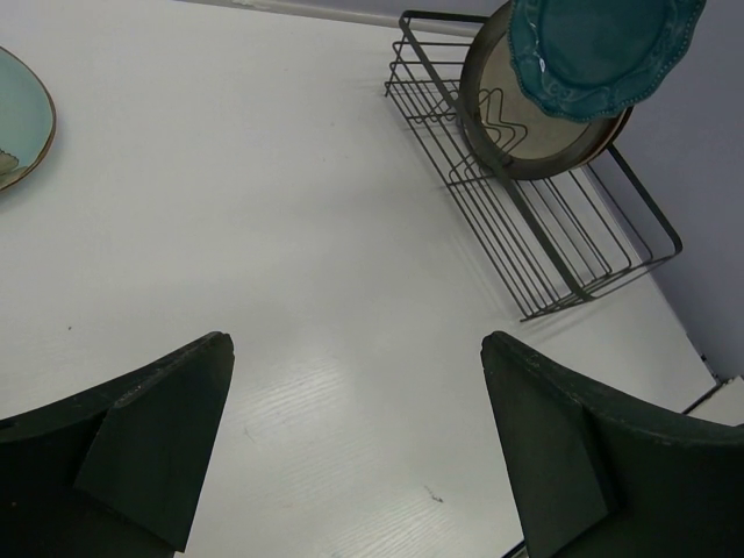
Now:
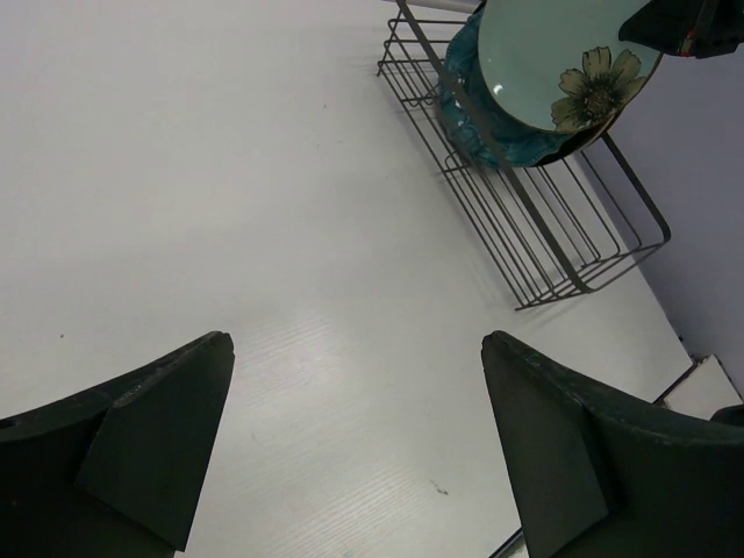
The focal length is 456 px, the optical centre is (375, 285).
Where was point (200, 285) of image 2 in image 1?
[202, 287]
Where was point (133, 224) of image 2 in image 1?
[141, 229]
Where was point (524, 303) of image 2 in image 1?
[529, 315]
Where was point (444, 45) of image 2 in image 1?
[446, 66]
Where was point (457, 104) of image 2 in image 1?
[459, 121]
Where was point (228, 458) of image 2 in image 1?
[220, 452]
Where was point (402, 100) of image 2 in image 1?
[408, 118]
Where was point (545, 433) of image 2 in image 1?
on the gripper
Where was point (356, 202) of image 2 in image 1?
[358, 213]
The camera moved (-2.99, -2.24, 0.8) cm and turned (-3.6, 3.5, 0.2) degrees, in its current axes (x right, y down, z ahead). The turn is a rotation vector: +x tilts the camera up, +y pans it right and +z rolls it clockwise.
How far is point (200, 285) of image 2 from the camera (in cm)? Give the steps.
In image 1: (202, 287)
Lens distortion: small
Without the rotation = (202, 287) rotated by (3.6, -3.5, -0.2) degrees = (169, 259)
Shift in x = 169 - 200 = -31 px
Pixels from centre = 169 - 375 = -206 px
Depth = (focal length * move right - pixels from centre * move ahead) / shift = (456 * (-2.99) - (-206) * 0.8) / (-31) = (-1363.44 - (-164.8)) / (-31) = -1198.64 / (-31) = 38.7 cm
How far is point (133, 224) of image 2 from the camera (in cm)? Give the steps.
In image 1: (141, 229)
Lens distortion: small
Without the rotation = (141, 229) rotated by (3.6, -3.5, -0.2) degrees = (102, 198)
Shift in x = 102 - 133 = -31 px
Pixels from centre = 102 - 375 = -273 px
Depth = (focal length * move right - pixels from centre * move ahead) / shift = (456 * (-2.99) - (-273) * 0.8) / (-31) = (-1363.44 - (-218.4)) / (-31) = -1145.04 / (-31) = 36.9 cm
